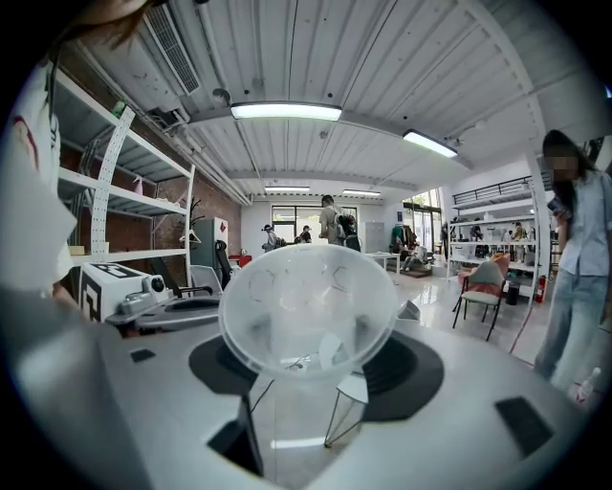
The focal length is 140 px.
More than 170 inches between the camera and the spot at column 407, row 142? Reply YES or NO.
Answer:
NO
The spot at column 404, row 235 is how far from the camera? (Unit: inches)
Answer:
215.7 inches
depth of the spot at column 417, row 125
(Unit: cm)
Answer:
157.9 centimeters
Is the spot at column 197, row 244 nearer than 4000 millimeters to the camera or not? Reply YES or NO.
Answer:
YES
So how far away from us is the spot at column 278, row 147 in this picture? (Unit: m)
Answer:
2.461 meters
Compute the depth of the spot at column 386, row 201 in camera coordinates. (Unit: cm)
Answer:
535.7 centimeters
